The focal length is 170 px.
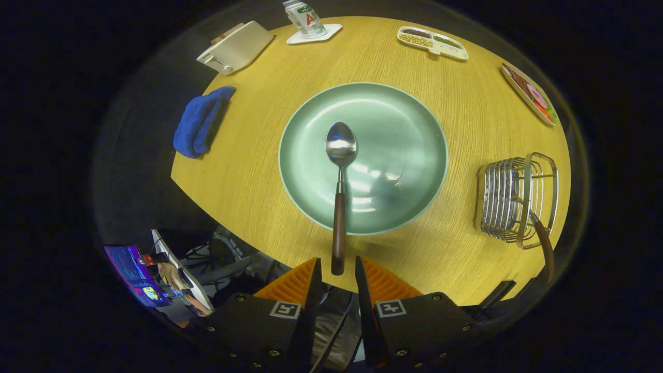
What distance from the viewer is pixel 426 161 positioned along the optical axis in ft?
0.602

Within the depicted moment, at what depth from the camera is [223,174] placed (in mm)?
284

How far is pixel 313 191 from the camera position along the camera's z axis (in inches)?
8.69

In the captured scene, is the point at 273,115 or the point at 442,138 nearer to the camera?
the point at 442,138

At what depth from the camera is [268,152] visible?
0.254 meters

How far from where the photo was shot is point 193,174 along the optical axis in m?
0.322

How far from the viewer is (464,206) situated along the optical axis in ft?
0.577

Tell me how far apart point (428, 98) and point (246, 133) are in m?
0.320

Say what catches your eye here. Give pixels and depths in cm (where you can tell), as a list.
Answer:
- dark brown wooden handle [339,231]: 17.9 cm
- shiny chrome wire cutlery holder [512,199]
- brown-handled utensil [543,243]
- big round pale green plate [404,156]: 19.5 cm
- cream toaster [235,46]
- round yellow wooden table [258,171]: 25.9 cm

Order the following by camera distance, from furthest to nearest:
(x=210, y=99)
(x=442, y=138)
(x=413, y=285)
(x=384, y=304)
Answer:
(x=210, y=99), (x=413, y=285), (x=442, y=138), (x=384, y=304)

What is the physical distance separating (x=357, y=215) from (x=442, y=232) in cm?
11.7

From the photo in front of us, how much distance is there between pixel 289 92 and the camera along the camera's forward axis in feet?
0.816

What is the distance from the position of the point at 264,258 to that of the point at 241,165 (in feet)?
3.759

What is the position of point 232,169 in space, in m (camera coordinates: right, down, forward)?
(-0.196, -0.053, 0.277)

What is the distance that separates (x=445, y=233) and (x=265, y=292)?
212mm

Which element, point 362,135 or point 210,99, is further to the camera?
point 210,99

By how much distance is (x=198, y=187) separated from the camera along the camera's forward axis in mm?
312

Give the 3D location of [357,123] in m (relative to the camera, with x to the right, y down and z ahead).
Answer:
(0.029, -0.109, 0.210)
